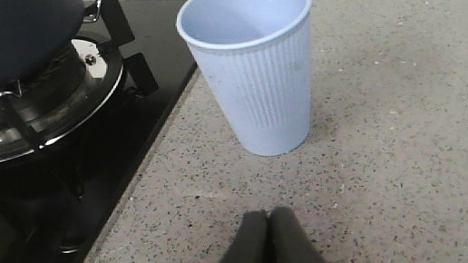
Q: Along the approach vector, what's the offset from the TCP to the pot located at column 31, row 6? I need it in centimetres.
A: 23.3 centimetres
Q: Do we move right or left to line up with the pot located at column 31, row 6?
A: left
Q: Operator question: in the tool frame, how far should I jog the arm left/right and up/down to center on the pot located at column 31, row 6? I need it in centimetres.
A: left 16.9 centimetres / up 3.6 centimetres
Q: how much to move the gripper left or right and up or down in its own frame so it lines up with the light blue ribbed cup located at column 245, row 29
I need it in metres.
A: left 0.016 metres / up 0.023 metres
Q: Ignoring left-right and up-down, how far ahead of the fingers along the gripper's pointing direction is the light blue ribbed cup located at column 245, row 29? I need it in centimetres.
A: 21.2 centimetres
